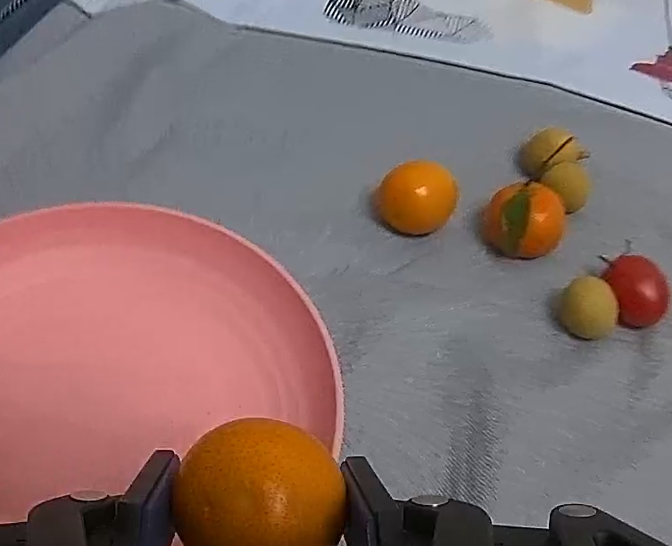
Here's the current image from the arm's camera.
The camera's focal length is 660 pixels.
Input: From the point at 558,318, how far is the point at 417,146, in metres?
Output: 0.134
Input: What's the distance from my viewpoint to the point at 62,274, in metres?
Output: 0.273
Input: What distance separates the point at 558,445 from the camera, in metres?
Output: 0.244
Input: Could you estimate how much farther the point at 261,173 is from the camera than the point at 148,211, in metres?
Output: 0.067
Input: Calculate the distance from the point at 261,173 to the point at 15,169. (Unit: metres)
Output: 0.134
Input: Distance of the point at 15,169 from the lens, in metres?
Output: 0.328
